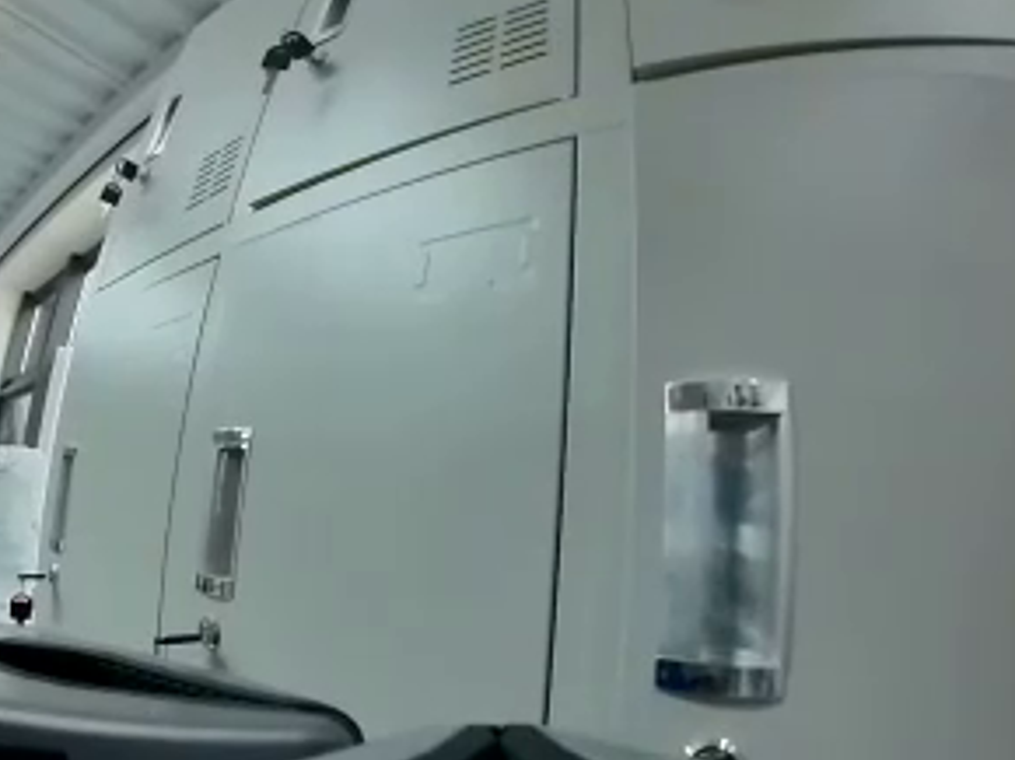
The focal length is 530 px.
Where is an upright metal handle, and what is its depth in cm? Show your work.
Pixel: (726, 541)
Opposite edges: (663, 538), (789, 542)
Size in the image = √((789 − 663)² + (542 − 538)²) = 126 px
True size ≈ 4.6 cm
Depth = focal length × true size ÷ size in the image = 530 × 4.6 ÷ 126 = 19.3 cm
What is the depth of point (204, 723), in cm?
8.7
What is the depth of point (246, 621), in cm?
28.9
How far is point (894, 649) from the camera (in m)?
0.15
